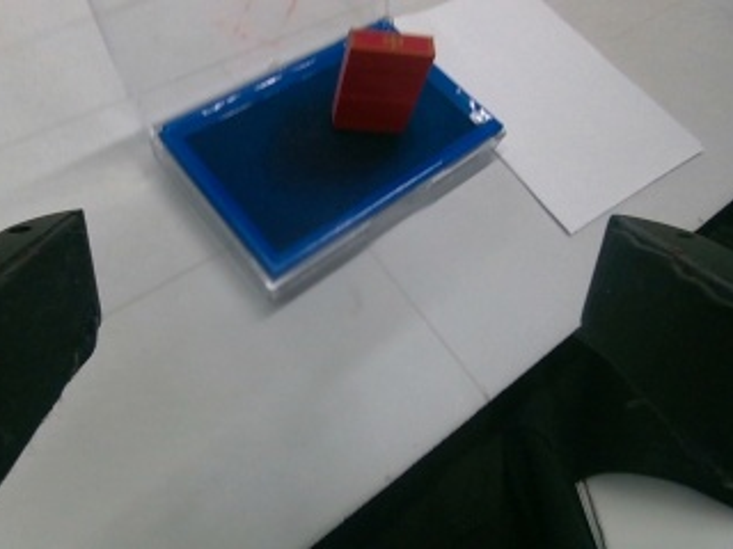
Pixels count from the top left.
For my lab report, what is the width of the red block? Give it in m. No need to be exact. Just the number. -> 0.03
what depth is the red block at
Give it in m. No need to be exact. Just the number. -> 0.18
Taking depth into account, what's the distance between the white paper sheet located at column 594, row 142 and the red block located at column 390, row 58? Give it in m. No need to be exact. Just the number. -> 0.13
